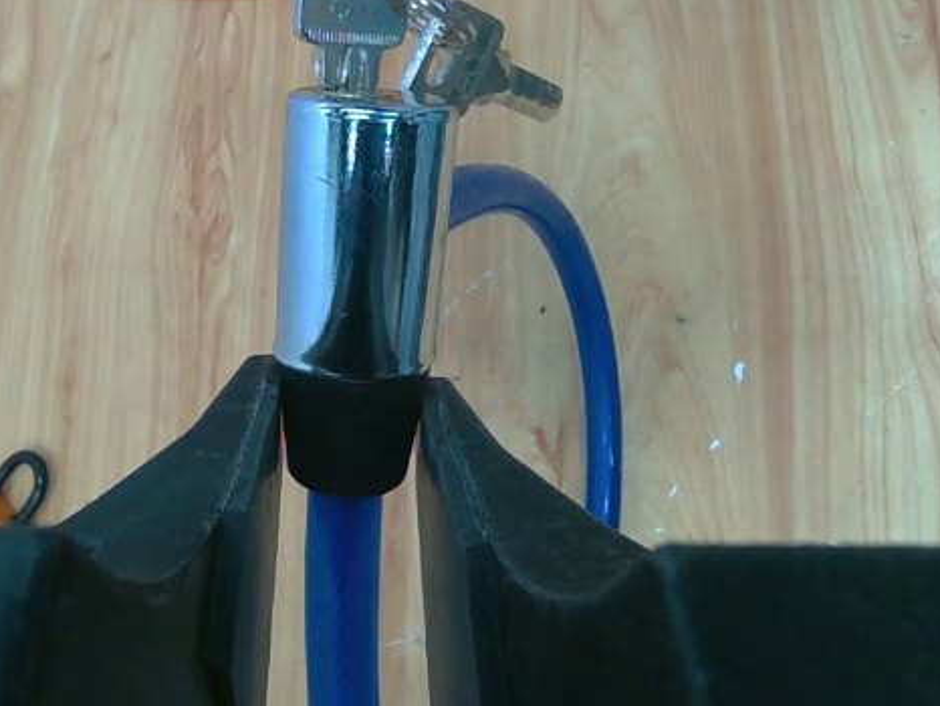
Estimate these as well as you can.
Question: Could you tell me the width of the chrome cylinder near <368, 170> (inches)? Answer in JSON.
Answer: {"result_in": 0.9}

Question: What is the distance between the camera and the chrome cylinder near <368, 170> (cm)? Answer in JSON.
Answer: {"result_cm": 11.6}

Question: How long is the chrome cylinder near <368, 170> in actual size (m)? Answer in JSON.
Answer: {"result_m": 0.039}

